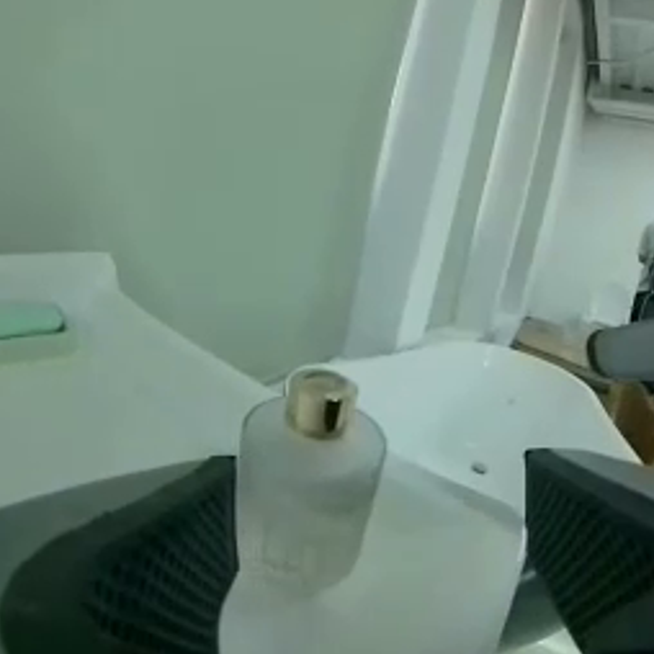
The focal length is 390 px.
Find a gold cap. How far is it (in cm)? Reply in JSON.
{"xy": [320, 397], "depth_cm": 15.3}
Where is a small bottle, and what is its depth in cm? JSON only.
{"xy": [310, 454], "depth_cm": 14.9}
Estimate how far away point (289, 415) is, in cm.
15.7
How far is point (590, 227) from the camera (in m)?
3.685
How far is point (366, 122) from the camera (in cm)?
103.8
